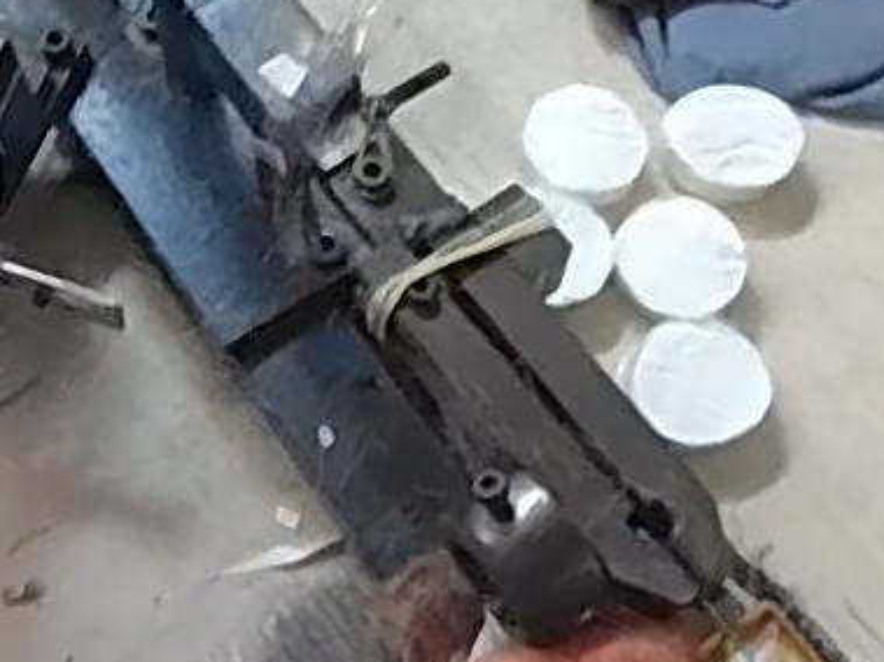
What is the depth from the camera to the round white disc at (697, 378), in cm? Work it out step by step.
Edges: (621, 385), (774, 385)
True size parallel to the image plane ≈ 5.6 cm
Size in the image = 774 − 621 = 153 px
Focal length ≈ 1330 px
Distance from the camera = focal length × true size / size in the image = 1330 × 5.6 / 153 = 48.7 cm
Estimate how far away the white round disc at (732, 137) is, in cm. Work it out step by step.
Edges: (661, 142), (805, 142)
True size parallel to the image plane ≈ 5.7 cm
Size in the image = 805 − 661 = 144 px
Distance from the camera = focal length × true size / size in the image = 1330 × 5.7 / 144 = 52.6 cm
